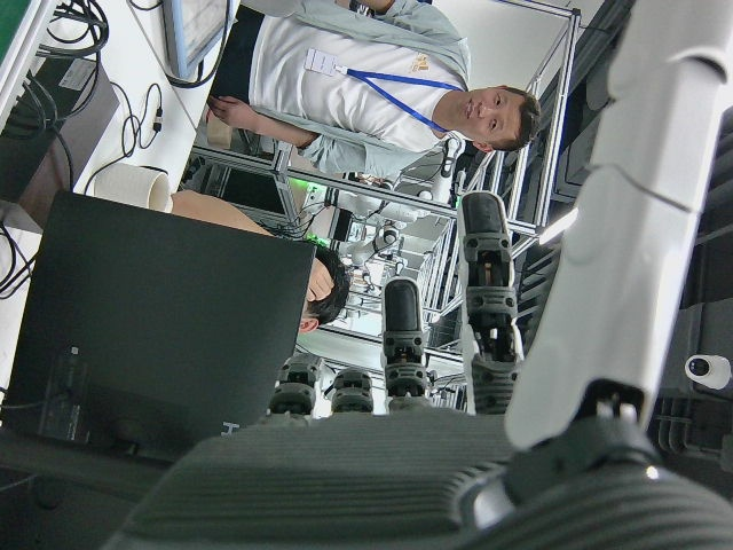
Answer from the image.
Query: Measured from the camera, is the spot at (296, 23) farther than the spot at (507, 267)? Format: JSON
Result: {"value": true}
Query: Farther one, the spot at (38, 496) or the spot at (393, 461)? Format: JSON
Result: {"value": "spot at (38, 496)"}
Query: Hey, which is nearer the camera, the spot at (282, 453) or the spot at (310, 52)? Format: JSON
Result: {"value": "spot at (282, 453)"}
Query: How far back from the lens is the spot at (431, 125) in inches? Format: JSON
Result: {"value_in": 61.7}
